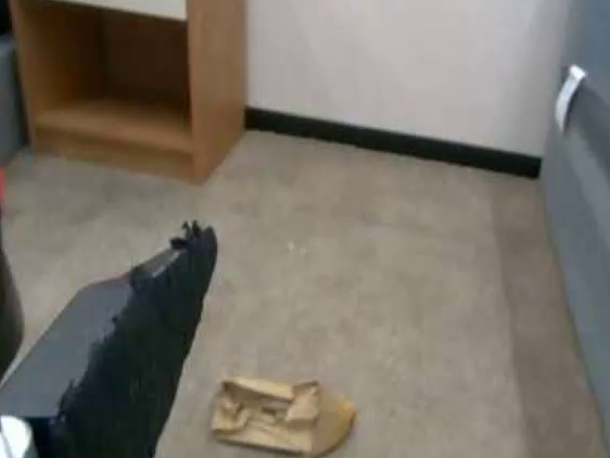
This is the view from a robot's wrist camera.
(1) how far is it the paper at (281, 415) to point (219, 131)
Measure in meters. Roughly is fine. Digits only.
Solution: 0.77
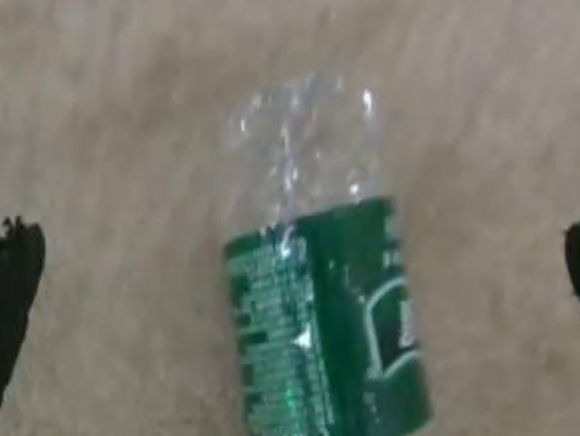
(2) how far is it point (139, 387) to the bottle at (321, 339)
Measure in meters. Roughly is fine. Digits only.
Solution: 0.08
